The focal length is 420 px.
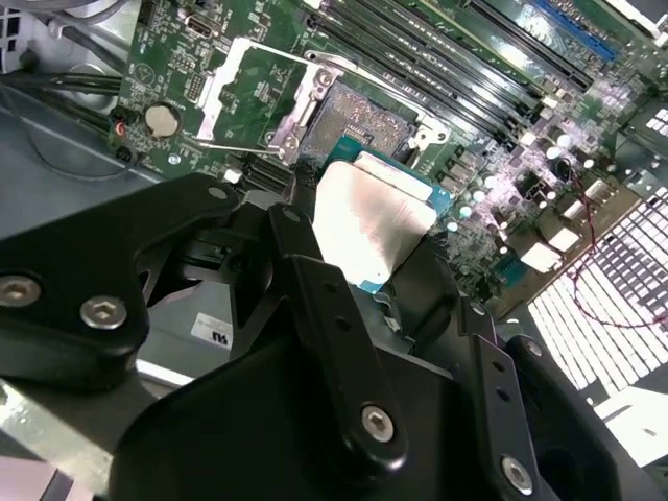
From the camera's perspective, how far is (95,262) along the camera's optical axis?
0.223 feet

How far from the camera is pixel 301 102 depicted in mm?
250

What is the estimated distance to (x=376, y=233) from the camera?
149mm

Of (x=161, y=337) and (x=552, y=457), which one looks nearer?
(x=552, y=457)

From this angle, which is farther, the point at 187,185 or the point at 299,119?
the point at 299,119

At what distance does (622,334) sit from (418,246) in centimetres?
15.3

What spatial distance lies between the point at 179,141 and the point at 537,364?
0.818 feet

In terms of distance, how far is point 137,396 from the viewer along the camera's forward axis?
63 millimetres

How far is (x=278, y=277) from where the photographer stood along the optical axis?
92mm

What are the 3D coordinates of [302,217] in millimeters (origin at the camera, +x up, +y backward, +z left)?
(8, -112, 8)

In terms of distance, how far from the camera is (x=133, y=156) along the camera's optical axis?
0.269 m

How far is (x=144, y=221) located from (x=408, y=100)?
207 mm

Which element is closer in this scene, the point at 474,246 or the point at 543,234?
the point at 543,234

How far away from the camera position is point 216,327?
0.719 feet

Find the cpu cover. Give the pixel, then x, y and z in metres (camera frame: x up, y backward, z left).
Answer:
(248, 96), at (0.094, -0.255, 0.051)

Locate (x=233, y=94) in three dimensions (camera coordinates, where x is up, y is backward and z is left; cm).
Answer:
(9.5, -25.5, 6.1)

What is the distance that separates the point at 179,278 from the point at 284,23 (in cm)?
18.8

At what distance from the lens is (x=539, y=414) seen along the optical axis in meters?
0.098
